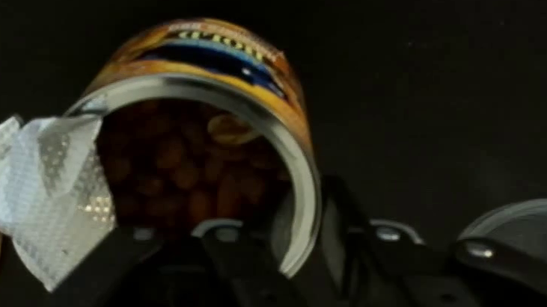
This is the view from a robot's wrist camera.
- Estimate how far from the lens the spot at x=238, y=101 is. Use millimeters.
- 142 mm
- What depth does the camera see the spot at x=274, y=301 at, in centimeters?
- 9.7 cm
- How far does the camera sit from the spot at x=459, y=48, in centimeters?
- 25.1 cm
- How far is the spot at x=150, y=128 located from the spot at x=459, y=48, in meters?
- 0.146 m
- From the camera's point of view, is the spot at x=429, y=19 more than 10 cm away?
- Yes
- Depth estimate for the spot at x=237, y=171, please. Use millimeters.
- 180 mm
